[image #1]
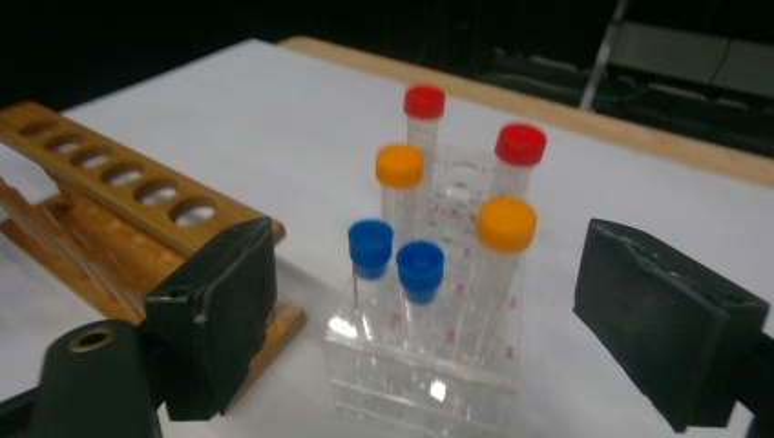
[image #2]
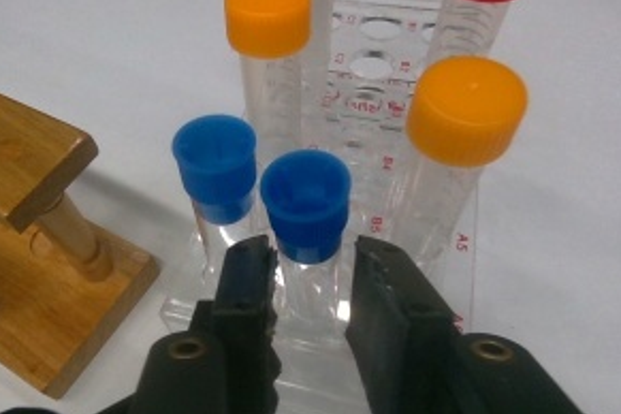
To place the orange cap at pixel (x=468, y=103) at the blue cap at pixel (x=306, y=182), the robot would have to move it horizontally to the left in the image.
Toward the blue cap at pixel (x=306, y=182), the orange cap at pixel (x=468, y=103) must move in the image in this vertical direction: down.
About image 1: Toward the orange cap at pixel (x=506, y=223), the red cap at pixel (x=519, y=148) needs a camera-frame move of 14 mm left, 32 mm down and 28 mm back.
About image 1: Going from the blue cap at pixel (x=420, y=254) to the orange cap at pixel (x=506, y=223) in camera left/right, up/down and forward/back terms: 31 mm right, 11 mm up and 4 mm forward.
